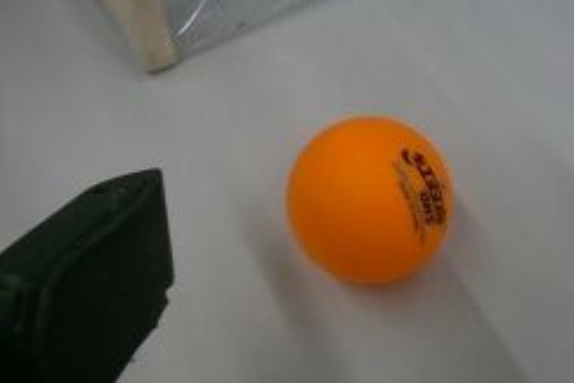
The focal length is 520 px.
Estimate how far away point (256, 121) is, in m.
0.159
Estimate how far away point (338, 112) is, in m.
0.163
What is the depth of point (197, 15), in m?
0.180
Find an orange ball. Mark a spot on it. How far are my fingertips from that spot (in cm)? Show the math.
Where the fingertips would meet: at (403, 187), depth ≈ 11.2 cm
Orange ball: at (369, 202), depth ≈ 10.8 cm
Forward = object depth - fingertip depth = 10.8 - 11.2 = -0.4 cm
Right of the fingertips ≈ -0.7 cm
Down from the fingertips ≈ 0.3 cm
Straight-line distance = sqrt(forward^2 + right^2 + down^2) = sqrt((-0.4)^2 + (-0.7)^2 + 0.3^2) = 0.9 cm
